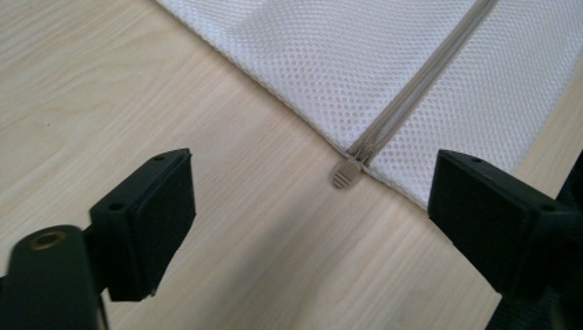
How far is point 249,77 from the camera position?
0.19 m

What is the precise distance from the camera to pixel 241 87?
0.18 metres

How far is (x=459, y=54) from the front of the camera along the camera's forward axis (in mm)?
205

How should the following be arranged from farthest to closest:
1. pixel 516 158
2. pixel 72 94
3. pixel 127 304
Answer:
pixel 516 158
pixel 72 94
pixel 127 304

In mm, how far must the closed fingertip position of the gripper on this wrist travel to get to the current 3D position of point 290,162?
62

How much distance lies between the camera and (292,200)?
16.7 centimetres

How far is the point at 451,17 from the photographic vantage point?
8.43 inches

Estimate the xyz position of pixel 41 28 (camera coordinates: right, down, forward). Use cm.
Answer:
(-15.0, -8.2, 17.8)

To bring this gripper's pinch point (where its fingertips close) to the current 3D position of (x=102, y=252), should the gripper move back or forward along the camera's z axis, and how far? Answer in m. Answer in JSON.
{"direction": "back", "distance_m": 0.045}

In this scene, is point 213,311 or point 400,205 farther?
point 400,205

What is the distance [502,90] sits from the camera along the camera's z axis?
0.668 feet

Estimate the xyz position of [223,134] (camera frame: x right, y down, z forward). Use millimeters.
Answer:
(-40, -18, 173)

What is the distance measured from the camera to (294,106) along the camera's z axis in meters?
0.18

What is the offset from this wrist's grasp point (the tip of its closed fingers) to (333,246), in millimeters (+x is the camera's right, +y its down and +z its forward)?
(13, 42, 50)

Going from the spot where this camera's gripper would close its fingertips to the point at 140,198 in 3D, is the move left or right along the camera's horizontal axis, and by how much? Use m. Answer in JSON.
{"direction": "left", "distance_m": 0.045}

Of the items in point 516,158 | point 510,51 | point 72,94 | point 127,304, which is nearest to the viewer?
point 127,304

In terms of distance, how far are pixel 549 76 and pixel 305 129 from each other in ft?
0.60

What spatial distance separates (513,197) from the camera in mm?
71

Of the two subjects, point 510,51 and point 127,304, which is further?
point 510,51

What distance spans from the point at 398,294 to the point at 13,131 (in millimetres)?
224

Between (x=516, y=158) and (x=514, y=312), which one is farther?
(x=516, y=158)

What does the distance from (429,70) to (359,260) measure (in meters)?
0.13

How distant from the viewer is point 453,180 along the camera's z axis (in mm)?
91

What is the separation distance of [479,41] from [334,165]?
0.14 metres

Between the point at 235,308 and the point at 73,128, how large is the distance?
13.1 centimetres

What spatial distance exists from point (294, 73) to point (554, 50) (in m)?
0.20

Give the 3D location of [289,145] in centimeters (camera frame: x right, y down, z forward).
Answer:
(-0.1, -1.2, 17.6)
